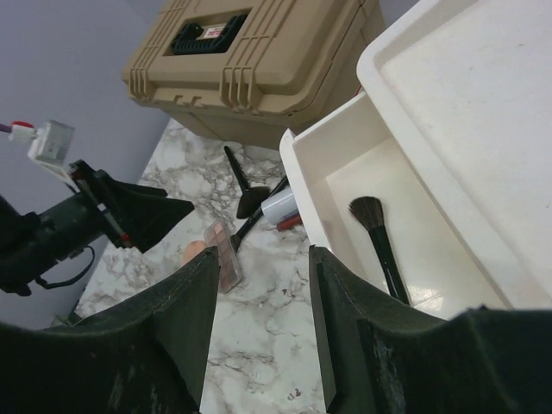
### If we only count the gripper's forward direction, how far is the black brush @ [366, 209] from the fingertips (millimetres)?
About 110 millimetres

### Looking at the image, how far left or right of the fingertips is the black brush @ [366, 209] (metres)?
0.084 metres to the right

